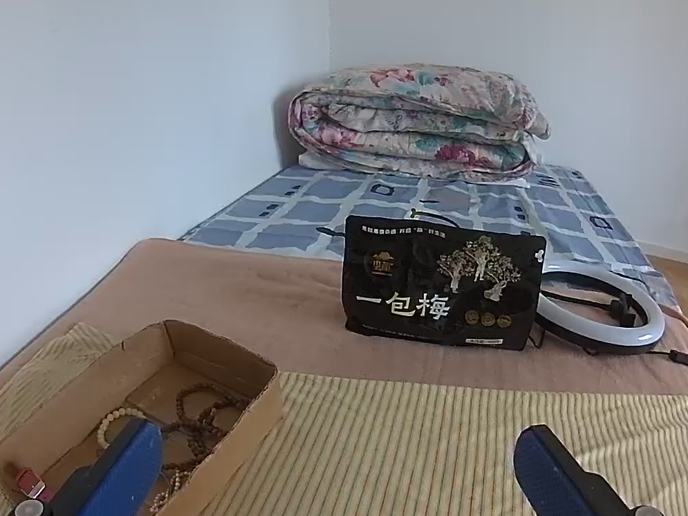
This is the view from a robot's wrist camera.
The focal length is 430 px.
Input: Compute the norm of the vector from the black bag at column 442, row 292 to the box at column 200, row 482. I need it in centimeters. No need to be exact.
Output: 34 cm.
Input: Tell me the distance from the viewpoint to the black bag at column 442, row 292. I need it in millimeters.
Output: 491 mm.
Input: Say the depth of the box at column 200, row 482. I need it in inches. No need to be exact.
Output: 12 in.
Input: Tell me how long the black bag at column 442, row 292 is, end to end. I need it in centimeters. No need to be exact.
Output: 24 cm.
